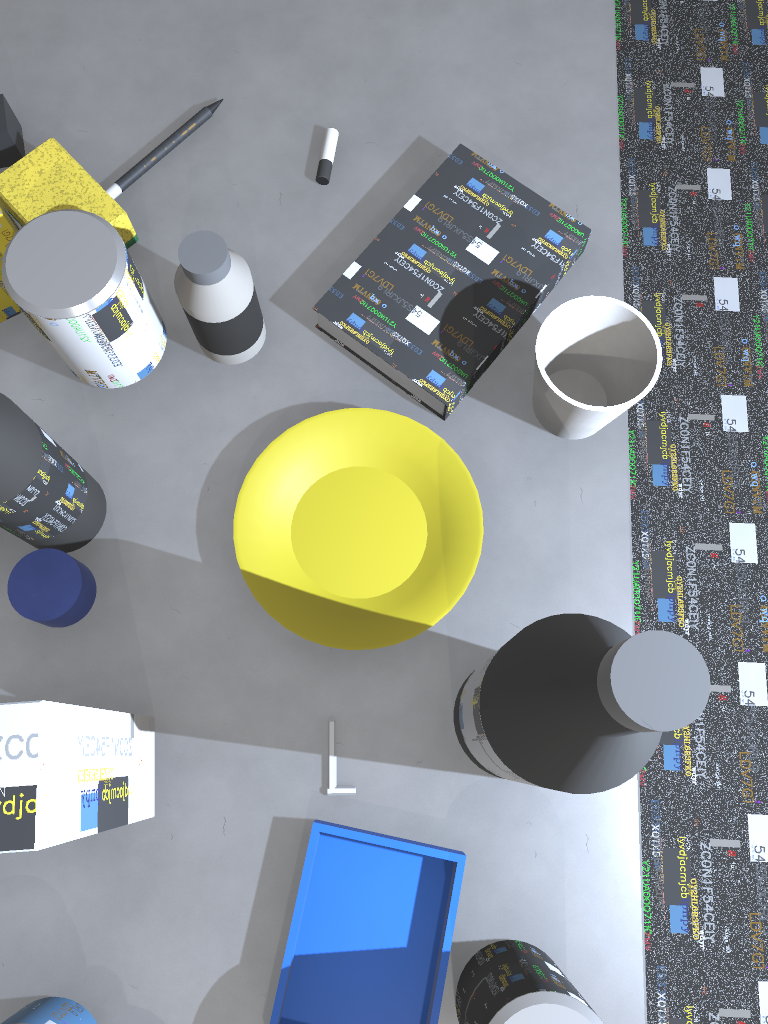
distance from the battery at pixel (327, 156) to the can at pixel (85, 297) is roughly 24.1 cm
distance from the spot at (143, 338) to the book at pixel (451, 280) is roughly 21.4 cm
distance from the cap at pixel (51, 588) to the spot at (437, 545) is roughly 24.7 cm
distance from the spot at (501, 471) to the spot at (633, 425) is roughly 73.5 cm
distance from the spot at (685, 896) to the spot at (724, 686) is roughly 27.3 cm
